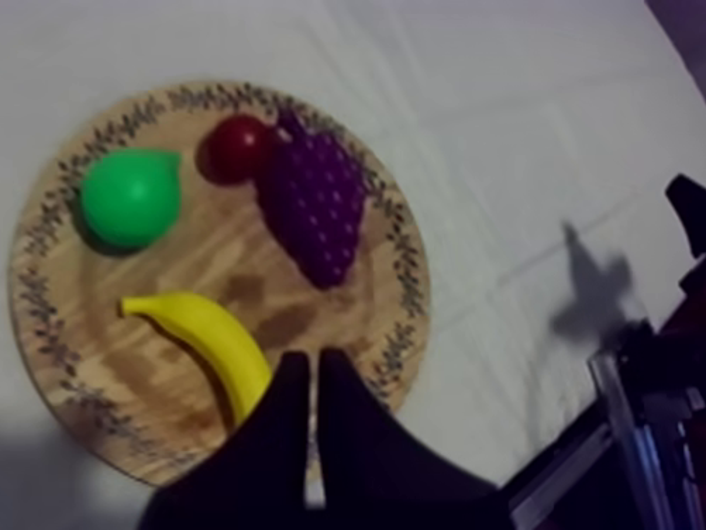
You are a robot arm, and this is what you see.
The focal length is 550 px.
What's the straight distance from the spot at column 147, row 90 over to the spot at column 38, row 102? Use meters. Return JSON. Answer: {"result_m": 0.093}
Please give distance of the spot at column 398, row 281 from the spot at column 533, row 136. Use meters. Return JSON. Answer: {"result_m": 0.296}
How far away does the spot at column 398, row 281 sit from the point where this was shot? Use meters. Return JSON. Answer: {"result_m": 0.452}
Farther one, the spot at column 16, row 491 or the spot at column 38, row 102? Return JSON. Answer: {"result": "spot at column 38, row 102"}
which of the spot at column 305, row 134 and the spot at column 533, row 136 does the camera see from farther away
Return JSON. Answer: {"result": "spot at column 533, row 136"}
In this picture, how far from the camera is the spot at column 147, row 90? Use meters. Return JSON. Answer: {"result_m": 0.416}
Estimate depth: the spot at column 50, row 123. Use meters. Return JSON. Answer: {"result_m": 0.372}
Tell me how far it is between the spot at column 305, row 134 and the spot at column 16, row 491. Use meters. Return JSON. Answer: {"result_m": 0.345}
